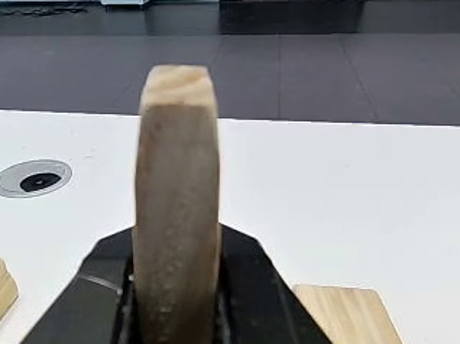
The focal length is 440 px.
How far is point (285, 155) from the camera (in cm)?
34.6
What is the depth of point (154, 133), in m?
0.063
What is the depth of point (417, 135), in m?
0.369
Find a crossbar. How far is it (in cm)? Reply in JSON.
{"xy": [177, 140], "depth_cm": 6.3}
